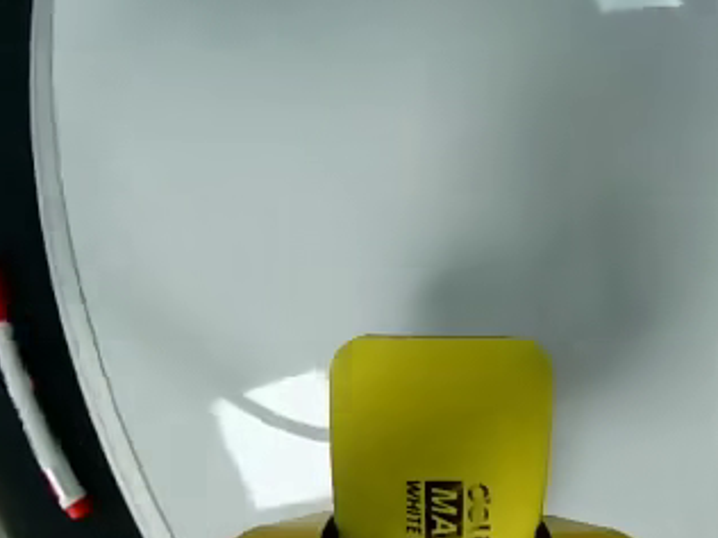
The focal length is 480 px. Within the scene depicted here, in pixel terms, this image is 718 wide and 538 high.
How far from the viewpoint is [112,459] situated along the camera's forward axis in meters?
0.19

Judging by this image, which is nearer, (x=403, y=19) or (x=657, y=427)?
(x=657, y=427)

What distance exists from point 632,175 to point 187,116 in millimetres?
189

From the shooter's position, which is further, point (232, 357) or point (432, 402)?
point (232, 357)

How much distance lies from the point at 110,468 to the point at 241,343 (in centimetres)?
10.0

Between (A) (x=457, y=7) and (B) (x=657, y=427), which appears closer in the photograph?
(B) (x=657, y=427)

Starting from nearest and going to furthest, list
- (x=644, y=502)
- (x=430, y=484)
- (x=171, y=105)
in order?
(x=430, y=484) → (x=644, y=502) → (x=171, y=105)

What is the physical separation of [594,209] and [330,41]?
0.13m

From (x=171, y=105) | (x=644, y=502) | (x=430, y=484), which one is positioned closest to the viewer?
(x=430, y=484)

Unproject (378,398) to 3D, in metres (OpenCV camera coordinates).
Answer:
(0.003, 0.025, 0.092)

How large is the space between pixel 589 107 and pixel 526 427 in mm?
146

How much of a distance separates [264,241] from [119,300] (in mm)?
74

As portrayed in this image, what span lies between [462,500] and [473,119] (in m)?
0.14

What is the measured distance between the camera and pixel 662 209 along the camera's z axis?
16.8 cm

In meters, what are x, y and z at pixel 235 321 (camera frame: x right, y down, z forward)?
(-0.050, 0.020, 0.186)

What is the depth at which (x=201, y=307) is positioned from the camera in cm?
18.8

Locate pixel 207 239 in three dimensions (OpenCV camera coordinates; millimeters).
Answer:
(-62, -13, 189)

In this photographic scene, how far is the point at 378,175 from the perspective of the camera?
182 mm

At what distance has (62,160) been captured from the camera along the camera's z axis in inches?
7.97

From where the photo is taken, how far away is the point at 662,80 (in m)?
0.17

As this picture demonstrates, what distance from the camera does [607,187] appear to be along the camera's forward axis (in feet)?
0.56

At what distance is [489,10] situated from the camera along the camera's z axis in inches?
7.13

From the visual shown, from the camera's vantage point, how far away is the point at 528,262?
6.83 inches
